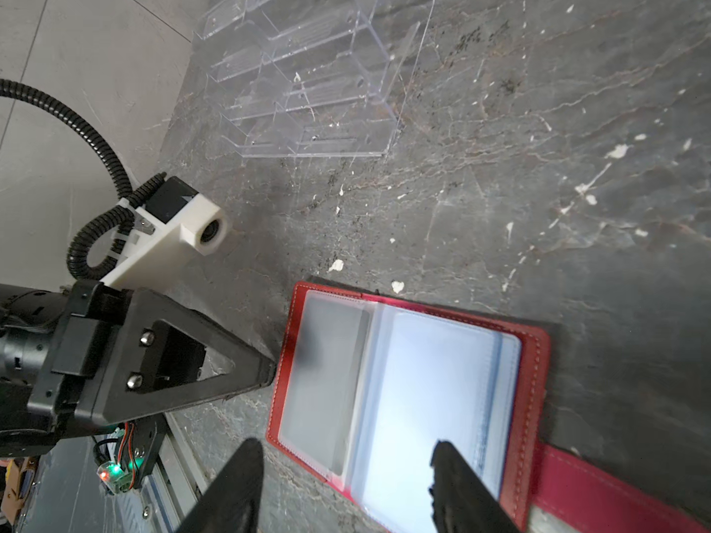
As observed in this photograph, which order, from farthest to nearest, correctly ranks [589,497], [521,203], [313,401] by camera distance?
[313,401], [521,203], [589,497]

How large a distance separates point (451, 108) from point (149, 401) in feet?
0.730

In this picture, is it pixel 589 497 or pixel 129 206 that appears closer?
pixel 589 497

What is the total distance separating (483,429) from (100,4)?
0.739 metres

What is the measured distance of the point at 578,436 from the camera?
0.128 m

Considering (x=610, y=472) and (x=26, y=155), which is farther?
(x=26, y=155)

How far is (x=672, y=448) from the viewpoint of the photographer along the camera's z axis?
0.366 ft

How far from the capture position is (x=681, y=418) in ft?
0.367

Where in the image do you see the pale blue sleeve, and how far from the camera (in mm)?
(438, 394), 156 mm

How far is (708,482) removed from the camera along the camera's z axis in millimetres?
106

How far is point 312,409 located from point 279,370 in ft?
0.129

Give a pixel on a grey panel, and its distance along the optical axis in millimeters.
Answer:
(325,379), 201 millimeters

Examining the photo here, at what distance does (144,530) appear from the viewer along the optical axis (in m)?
0.312

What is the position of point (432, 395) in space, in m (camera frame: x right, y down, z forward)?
(0.036, 0.057, 0.158)

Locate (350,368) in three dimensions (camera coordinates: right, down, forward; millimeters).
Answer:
(-3, 55, 191)

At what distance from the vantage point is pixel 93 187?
57.0 centimetres

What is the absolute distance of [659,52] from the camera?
0.136m

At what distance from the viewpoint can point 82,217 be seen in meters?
0.571

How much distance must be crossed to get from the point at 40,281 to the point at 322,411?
635 mm
